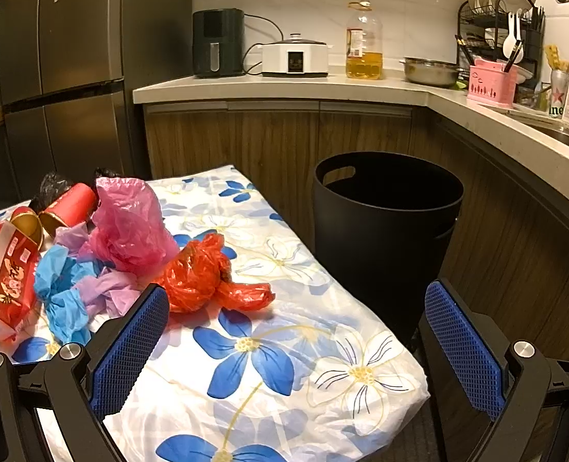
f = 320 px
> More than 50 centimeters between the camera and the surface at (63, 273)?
No
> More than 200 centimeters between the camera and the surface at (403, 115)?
No
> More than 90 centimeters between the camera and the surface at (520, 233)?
No
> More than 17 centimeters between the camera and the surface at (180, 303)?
Yes
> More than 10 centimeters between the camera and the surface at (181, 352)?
Yes
